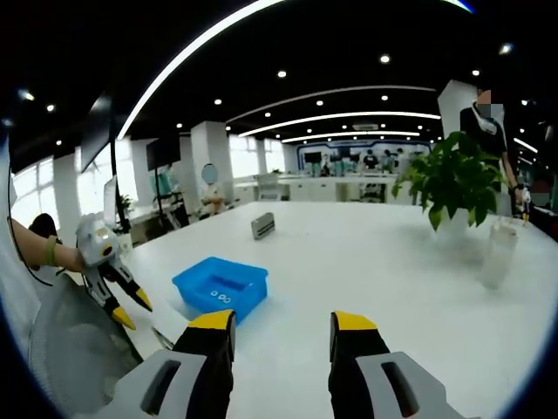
The surface at (390,201) is how far from the camera? No need to be exact.
Around 2.28 m.

Which is closer to where the photo was taken from, the surface at (429,233) or the surface at (237,222)?
The surface at (429,233).

closer one? the surface at (154,277) / the surface at (281,350)
The surface at (281,350).

How much is the distance from the surface at (429,233) to the surface at (317,103)? No need to be exact.
Around 4.23 m.

How far is the surface at (362,204) from me, looking through this camera? No need to be exact.
Around 1.01 m.

